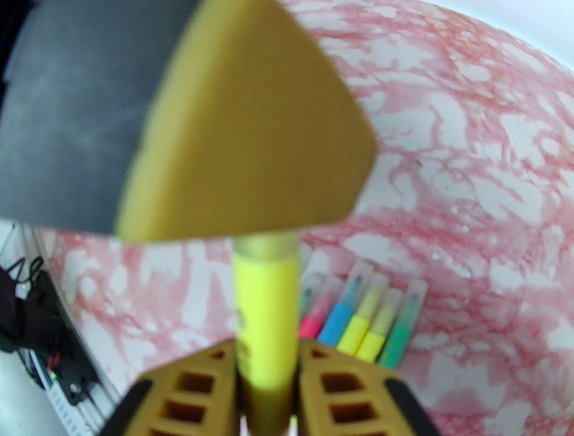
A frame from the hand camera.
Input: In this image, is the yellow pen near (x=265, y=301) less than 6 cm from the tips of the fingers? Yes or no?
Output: yes
